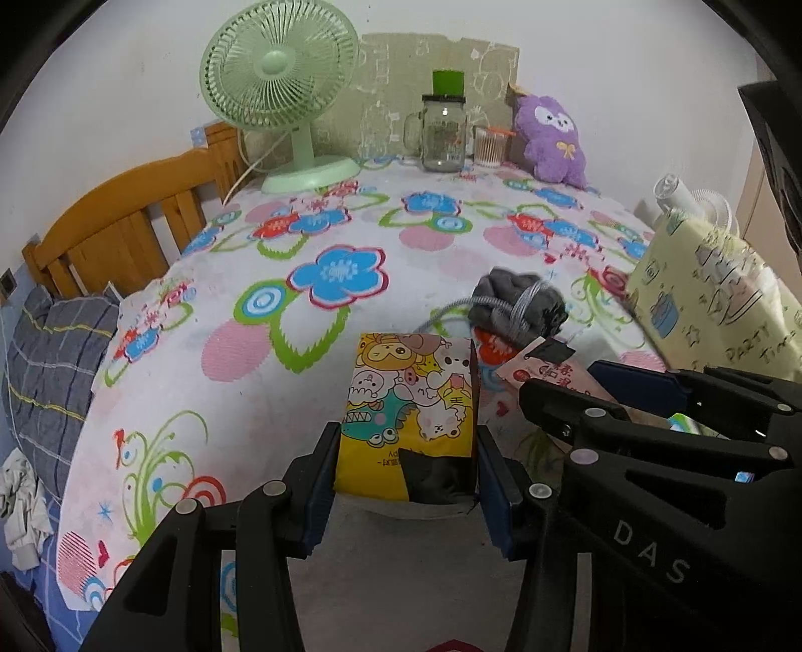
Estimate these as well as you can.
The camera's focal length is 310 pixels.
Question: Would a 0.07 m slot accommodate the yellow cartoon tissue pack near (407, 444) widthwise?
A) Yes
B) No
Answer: A

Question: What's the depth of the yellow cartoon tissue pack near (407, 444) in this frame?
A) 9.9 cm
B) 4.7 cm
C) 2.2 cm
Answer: A

